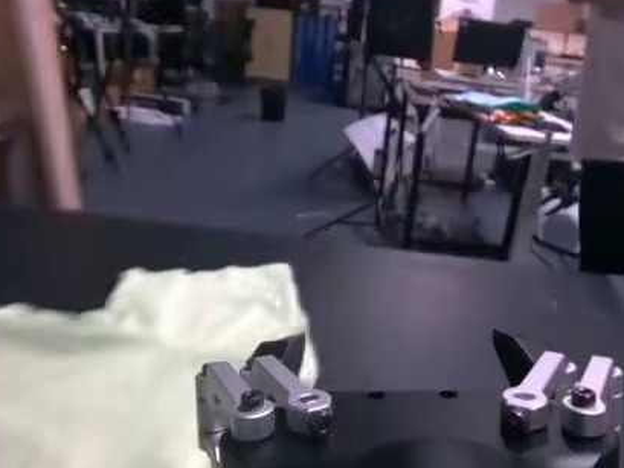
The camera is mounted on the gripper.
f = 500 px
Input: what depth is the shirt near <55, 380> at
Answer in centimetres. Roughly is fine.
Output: The shirt near <55, 380> sits about 37 cm away.
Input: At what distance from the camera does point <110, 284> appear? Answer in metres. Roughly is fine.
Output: Its depth is about 0.52 m.
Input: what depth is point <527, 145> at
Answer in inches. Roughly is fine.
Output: Close to 55 in.
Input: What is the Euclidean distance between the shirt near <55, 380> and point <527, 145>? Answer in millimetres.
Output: It comes to 1338 mm.
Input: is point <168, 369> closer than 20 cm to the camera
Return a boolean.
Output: false
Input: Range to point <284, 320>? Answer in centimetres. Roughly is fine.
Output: Point <284, 320> sits about 46 cm away.
